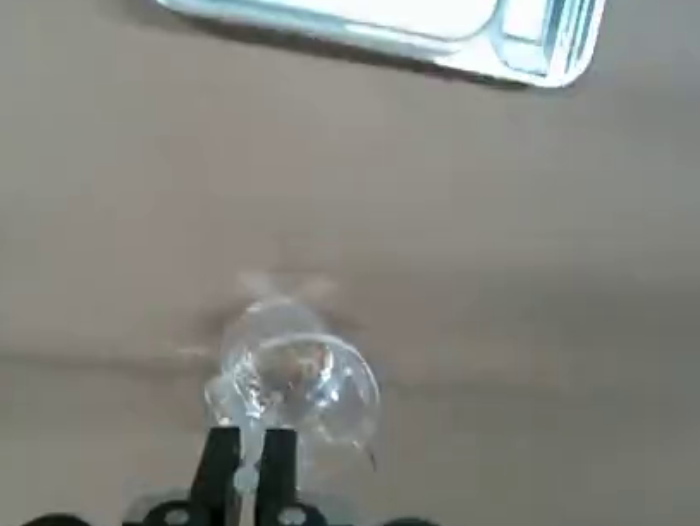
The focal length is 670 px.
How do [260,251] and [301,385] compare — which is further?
[260,251]

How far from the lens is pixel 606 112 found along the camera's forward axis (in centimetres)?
33.1

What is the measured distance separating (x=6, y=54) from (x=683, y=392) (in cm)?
37.0

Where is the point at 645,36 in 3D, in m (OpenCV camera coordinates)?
(0.141, -0.109, 0.329)

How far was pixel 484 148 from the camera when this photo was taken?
32.0cm

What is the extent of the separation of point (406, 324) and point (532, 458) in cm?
10.2

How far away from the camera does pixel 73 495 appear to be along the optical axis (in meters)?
0.303

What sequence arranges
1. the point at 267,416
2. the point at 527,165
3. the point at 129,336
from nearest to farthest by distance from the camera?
the point at 267,416 → the point at 129,336 → the point at 527,165

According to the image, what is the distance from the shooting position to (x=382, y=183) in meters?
0.311

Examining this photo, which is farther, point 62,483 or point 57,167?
point 62,483

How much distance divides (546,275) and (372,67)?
5.24 inches

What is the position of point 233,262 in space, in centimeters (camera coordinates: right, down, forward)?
(-5.4, 0.0, 30.1)

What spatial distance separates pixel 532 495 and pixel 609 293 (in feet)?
0.371

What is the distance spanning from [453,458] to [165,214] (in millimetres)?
188

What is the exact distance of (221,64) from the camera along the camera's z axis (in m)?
0.285

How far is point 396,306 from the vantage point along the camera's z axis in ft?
1.062

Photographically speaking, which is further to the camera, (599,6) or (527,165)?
(527,165)

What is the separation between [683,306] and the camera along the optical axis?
1.181 feet

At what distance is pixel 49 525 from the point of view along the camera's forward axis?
0.336ft

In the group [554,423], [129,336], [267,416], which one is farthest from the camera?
[554,423]

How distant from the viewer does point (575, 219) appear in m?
0.337

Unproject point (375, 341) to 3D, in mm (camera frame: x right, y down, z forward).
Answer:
(12, 37, 324)

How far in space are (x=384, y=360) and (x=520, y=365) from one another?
0.071 metres
